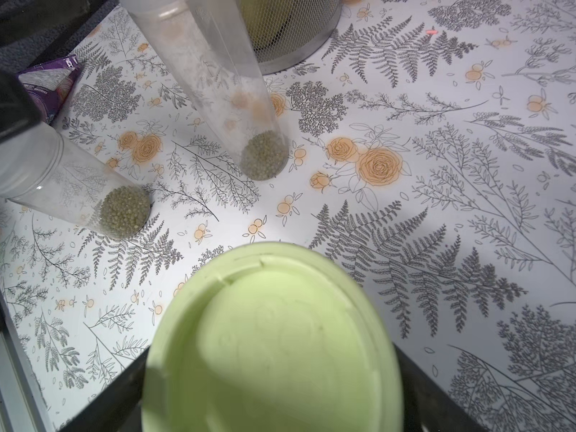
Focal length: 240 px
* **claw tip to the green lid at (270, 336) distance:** 2.5 centimeters
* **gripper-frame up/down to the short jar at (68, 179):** up: 2.4 centimeters
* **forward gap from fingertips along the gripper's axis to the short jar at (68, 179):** 13.2 centimeters
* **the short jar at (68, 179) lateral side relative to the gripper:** left
